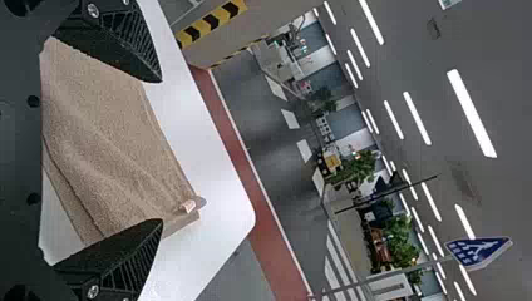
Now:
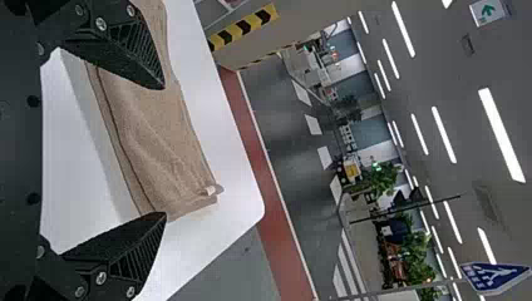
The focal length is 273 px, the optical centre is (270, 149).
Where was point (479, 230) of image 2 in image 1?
[457, 206]
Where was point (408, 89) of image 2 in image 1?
[379, 77]
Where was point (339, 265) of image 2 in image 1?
[329, 256]
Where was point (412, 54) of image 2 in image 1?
[381, 42]
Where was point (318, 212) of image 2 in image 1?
[303, 206]
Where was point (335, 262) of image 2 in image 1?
[325, 254]
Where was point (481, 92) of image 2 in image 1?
[449, 74]
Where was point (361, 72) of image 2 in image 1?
[333, 63]
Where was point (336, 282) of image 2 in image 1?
[328, 274]
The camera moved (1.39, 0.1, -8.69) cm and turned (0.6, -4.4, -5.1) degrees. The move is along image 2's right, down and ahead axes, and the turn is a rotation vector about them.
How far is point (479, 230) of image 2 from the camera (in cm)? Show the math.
Same point in image 1: (457, 206)
Lens distortion: small
With the camera's turn undone = (457, 206) rotated by (-0.6, 4.4, 5.1) degrees = (484, 231)
Parallax in x = 484 - 479 = 5 px, too small to triangulate
Depth ~ 567.3 cm
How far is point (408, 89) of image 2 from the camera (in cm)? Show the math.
Same point in image 1: (379, 77)
Lens distortion: small
With the camera's turn undone = (379, 77) rotated by (-0.6, 4.4, 5.1) degrees = (410, 89)
Parallax in x = 410 - 408 = 2 px, too small to triangulate
Depth ~ 750.4 cm
